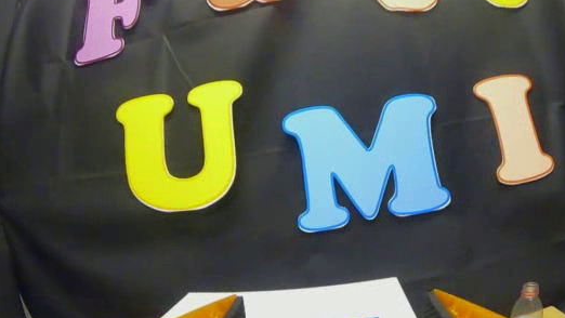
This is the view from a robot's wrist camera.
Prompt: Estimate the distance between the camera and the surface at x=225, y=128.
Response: about 76.2 centimeters

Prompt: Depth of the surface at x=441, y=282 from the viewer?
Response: about 69.8 centimeters

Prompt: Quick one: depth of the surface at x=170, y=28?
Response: about 79.7 centimeters

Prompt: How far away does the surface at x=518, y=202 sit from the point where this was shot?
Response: about 68.2 centimeters

